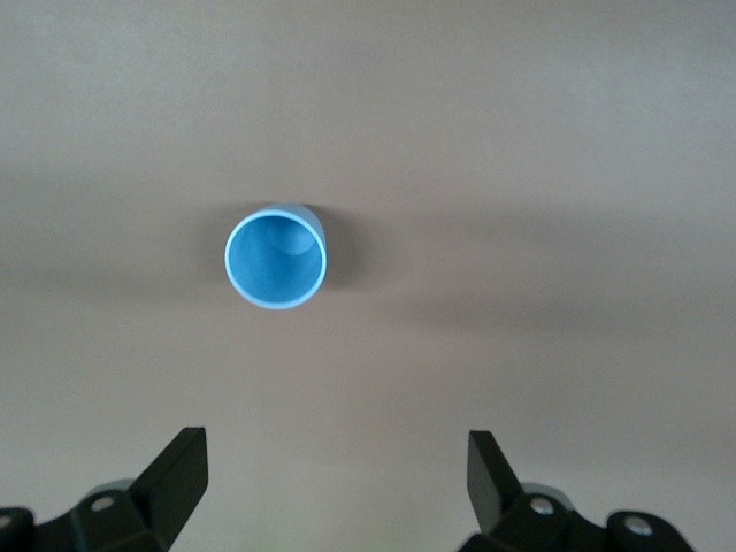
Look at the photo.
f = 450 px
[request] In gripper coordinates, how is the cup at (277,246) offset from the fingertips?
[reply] 3.1 in left; 2.3 in up; 11.5 in forward
